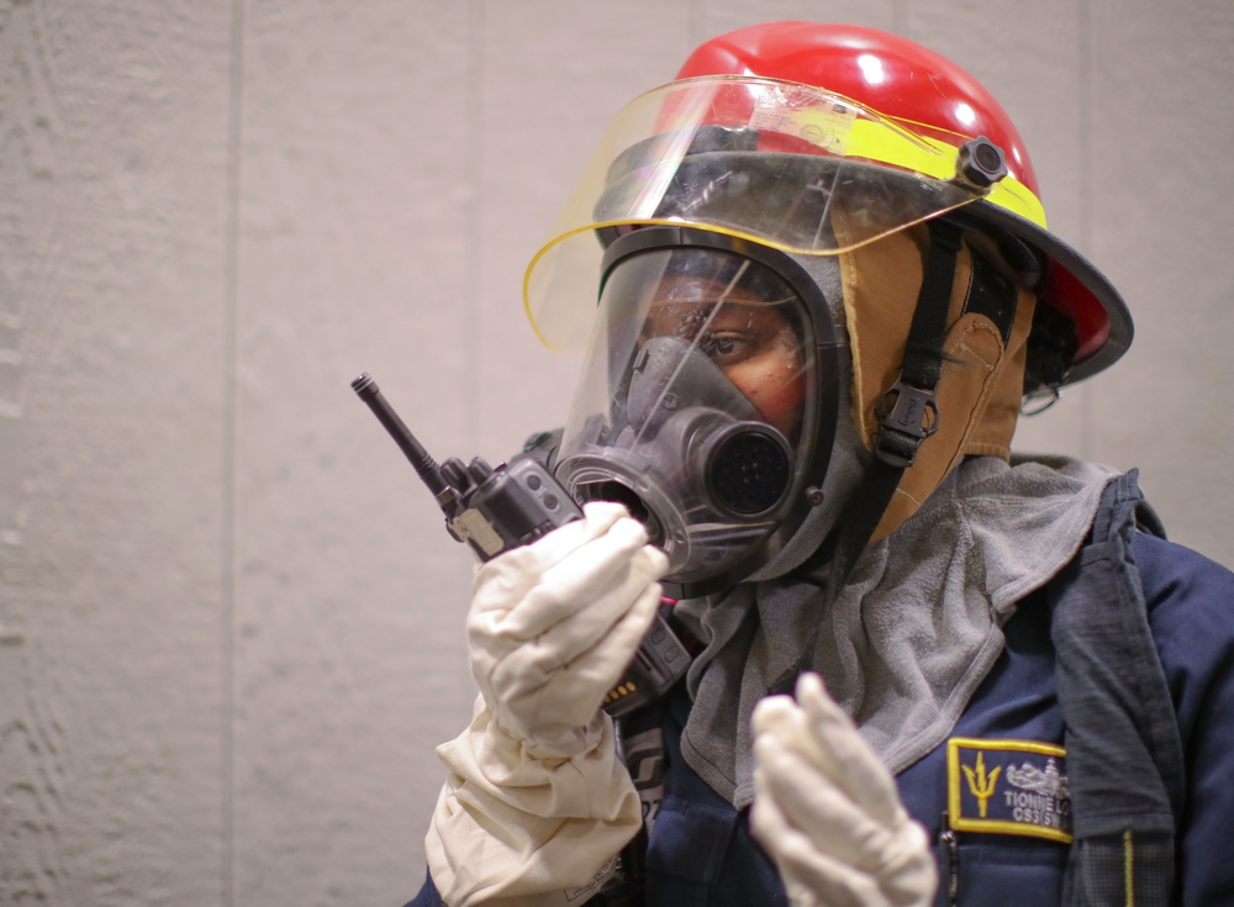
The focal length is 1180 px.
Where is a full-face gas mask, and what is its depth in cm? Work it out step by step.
Position in the image: (706, 400)
Endpoints: (701, 232), (708, 590)
Apparent size = sqrt((708 - 701)^2 + (590 - 232)^2) = 358 px
Physical size: about 20.2 cm
Depth = focal length * physical size / apparent size = 1180 * 20.2 / 358 = 66.6 cm
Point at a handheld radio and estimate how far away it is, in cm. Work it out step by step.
Position in the image: (520, 523)
Endpoints: (362, 375), (673, 684)
Apparent size = sqrt((673 - 362)^2 + (684 - 375)^2) = 438 px
Physical size: about 23.6 cm
Depth = focal length * physical size / apparent size = 1180 * 23.6 / 438 = 63.6 cm
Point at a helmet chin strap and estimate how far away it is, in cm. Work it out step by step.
Position in the image: (894, 430)
Endpoints: (782, 692), (960, 230)
Apparent size = sqrt((960 - 782)^2 + (692 - 230)^2) = 495 px
Physical size: about 28.9 cm
Depth = focal length * physical size / apparent size = 1180 * 28.9 / 495 = 68.9 cm
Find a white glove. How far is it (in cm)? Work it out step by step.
Position in the image: (563, 626)
Endpoints: (513, 737), (620, 505)
Apparent size = sqrt((620 - 513)^2 + (737 - 505)^2) = 255 px
Physical size: about 12.5 cm
Depth = focal length * physical size / apparent size = 1180 * 12.5 / 255 = 57.8 cm
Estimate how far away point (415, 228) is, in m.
0.95
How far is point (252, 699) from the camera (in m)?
0.93
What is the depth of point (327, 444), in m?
0.94
